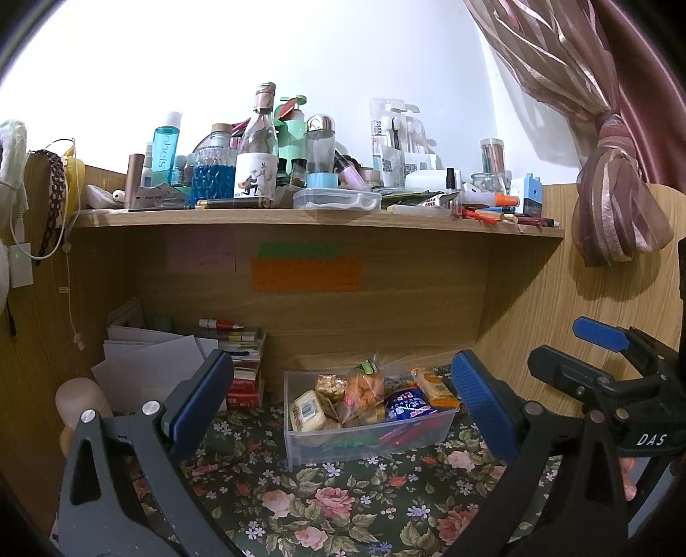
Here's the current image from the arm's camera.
the blue snack packet located at (407,408) depth from viewpoint	348 millimetres
the spot at (378,175) camera distance	415 millimetres
the spot at (337,191) camera depth	257 millimetres
the spot at (252,256) distance from lens	467 millimetres
